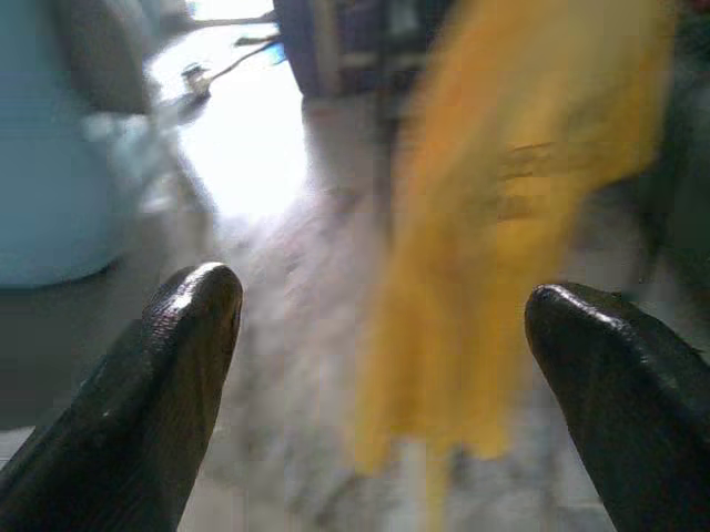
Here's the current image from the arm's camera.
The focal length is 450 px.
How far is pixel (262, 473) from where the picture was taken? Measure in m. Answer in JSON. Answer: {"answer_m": 0.787}
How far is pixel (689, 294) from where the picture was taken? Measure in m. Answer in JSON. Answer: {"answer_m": 0.882}
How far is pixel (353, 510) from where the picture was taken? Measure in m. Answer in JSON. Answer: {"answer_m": 0.752}
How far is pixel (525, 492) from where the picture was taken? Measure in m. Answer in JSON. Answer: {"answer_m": 0.763}
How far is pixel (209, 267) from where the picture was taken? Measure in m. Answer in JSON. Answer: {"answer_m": 0.094}
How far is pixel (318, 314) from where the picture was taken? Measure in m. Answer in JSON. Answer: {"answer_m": 0.997}
